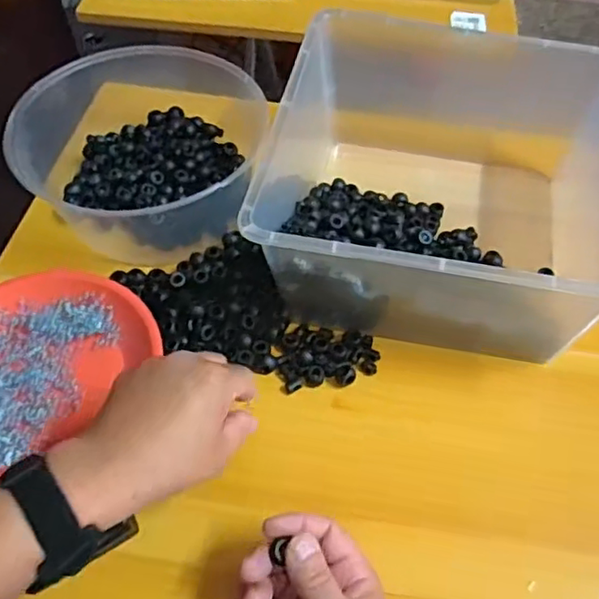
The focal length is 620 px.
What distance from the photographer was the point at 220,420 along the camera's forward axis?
0.41 metres

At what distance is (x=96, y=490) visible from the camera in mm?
358

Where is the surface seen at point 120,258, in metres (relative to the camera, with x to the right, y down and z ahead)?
(-0.170, -0.040, 0.613)

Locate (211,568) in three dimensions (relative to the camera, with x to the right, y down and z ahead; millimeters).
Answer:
(-62, 194, 451)

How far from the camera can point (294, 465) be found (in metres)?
0.57

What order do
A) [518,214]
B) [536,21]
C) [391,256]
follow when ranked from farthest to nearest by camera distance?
[536,21], [518,214], [391,256]

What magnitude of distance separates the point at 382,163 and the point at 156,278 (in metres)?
0.28

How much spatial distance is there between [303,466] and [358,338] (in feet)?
0.43

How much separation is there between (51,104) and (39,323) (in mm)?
220

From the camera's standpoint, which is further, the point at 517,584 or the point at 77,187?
the point at 77,187

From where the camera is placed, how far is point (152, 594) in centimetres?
44.0

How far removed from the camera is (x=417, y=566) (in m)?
0.53

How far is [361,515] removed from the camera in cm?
55.7

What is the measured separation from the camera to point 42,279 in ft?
1.88

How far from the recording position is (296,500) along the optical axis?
56.3cm

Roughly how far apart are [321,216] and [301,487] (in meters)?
0.25

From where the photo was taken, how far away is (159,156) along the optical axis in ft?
2.15

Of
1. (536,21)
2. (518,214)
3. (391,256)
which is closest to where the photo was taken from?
(391,256)

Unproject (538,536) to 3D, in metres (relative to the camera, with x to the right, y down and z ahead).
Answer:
(0.199, 0.198, 0.494)

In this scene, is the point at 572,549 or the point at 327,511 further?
the point at 327,511

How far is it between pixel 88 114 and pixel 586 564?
2.218ft

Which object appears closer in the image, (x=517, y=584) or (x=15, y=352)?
(x=517, y=584)

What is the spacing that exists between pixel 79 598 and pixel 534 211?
0.53 metres
